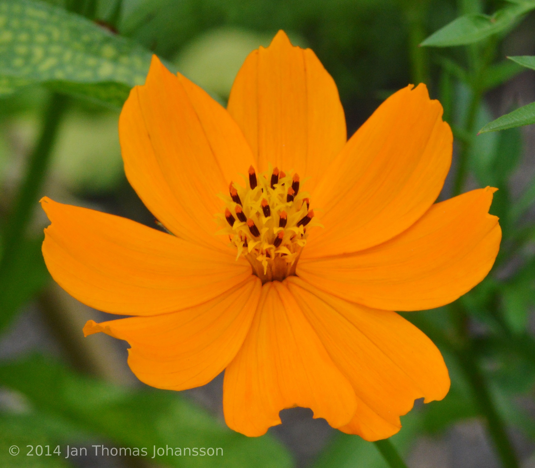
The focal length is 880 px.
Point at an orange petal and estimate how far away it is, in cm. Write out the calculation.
Position in the image: (131, 263)
Edge pixels: (43, 244), (240, 282)
Size in pixels = sqrt((240 - 43)^2 + (282 - 244)^2) = 201 px
Real size ≈ 2.6 cm
Distance = focal length * real size / size in pixels = 880 * 2.6 / 201 = 11.4 cm
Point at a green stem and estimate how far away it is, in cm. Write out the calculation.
Position in the image: (467, 143)
Edge pixels: (455, 195), (476, 88)
Size in pixels = sqrt((476 - 455)^2 + (195 - 88)^2) = 109 px
Real size ≈ 1.9 cm
Distance = focal length * real size / size in pixels = 880 * 1.9 / 109 = 15.3 cm
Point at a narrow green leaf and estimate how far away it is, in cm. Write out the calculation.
Position in the image: (476, 26)
Edge pixels: (420, 44), (534, 7)
Size in pixels = sqrt((534 - 420)^2 + (44 - 7)^2) = 120 px
Real size ≈ 1.5 cm
Distance = focal length * real size / size in pixels = 880 * 1.5 / 120 = 11.0 cm
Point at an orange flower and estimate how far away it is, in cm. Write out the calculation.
Position in the image: (283, 246)
Edge pixels: (45, 198), (479, 282)
Size in pixels = sqrt((479 - 45)^2 + (282 - 198)^2) = 442 px
Real size ≈ 5.8 cm
Distance = focal length * real size / size in pixels = 880 * 5.8 / 442 = 11.5 cm
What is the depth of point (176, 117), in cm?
12.0
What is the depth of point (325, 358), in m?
0.110
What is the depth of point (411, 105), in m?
0.114
